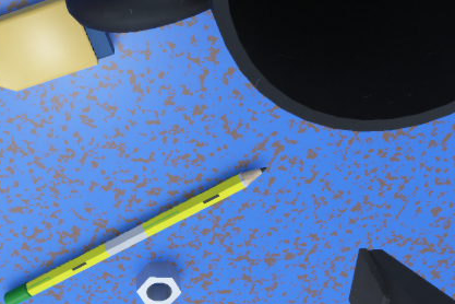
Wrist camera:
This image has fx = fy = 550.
Relative to my gripper, is the plug on the left or the right?
=> left
Is the plug higher or lower than the gripper's aim point in the wrist camera, and by what distance?
=> 0.8 inches up
what sideways move puts the gripper in line with the nut?
=> 0.3 inches right
Am I closer to pixel (243,89) or to pixel (381,243)?
=> pixel (243,89)
tcp to the plug along the approach axis, how far
=> about 4.0 inches
Quick check: fingertips to the nut, along the approach axis, how far?
=> about 4.3 inches
Does the TCP fall short of the pencil after 2 inches along its heading? Answer yes or no.
=> yes
